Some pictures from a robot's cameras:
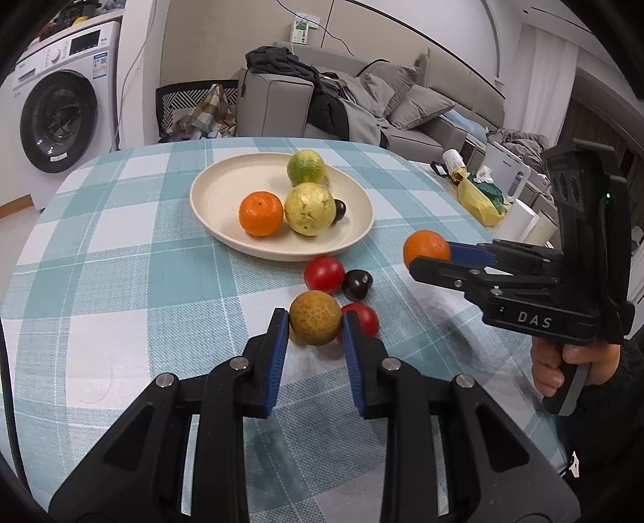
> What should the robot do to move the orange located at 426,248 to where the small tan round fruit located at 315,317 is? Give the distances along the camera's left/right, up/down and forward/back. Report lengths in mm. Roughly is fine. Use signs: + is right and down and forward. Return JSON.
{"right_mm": -82, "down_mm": 34, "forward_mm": -54}
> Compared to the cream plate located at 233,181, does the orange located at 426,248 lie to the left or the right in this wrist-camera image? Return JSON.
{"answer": "right"}
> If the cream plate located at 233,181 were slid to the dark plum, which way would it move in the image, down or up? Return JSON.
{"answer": "down"}
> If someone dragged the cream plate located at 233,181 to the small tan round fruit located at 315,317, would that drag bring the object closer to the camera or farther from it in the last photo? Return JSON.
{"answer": "closer"}
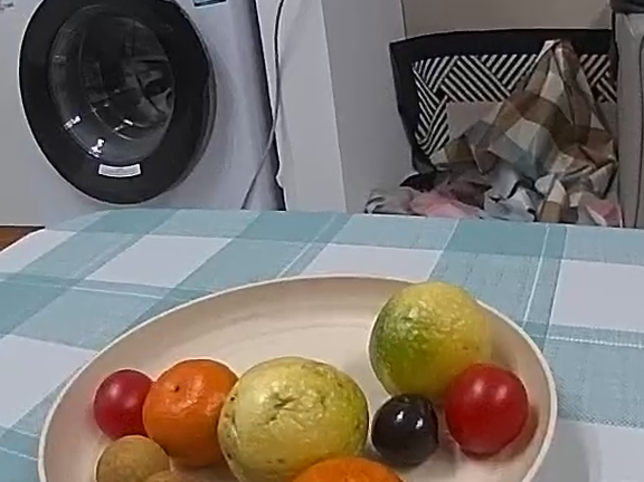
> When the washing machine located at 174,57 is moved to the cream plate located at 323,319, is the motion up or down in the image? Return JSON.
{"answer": "down"}
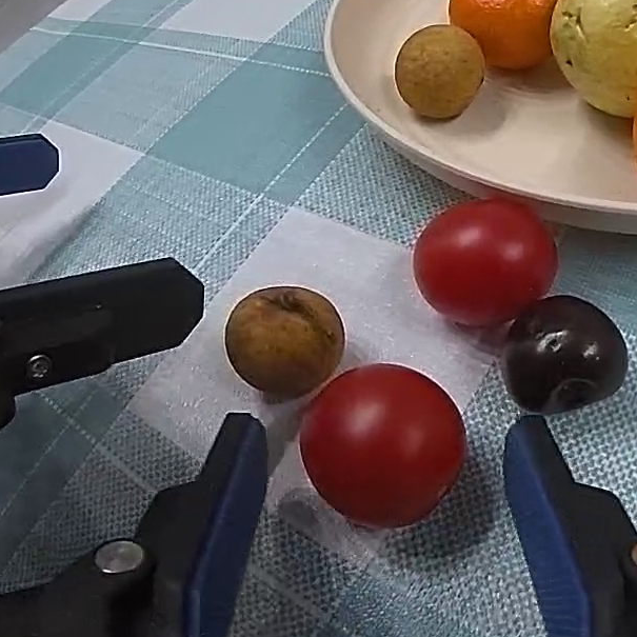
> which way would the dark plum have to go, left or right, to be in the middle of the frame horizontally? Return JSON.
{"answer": "left"}
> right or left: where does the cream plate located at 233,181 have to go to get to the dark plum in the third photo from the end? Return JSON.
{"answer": "right"}
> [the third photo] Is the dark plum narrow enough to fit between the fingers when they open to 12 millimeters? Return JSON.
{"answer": false}
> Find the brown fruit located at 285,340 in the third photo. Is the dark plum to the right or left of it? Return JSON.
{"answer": "right"}
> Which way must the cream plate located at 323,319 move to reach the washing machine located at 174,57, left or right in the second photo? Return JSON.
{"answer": "left"}
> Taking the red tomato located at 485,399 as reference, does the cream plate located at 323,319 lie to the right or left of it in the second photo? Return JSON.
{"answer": "left"}
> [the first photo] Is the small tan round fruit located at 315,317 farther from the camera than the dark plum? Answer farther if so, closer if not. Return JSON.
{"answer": "closer"}
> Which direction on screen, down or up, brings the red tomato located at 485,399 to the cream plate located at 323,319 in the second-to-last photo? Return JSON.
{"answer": "up"}
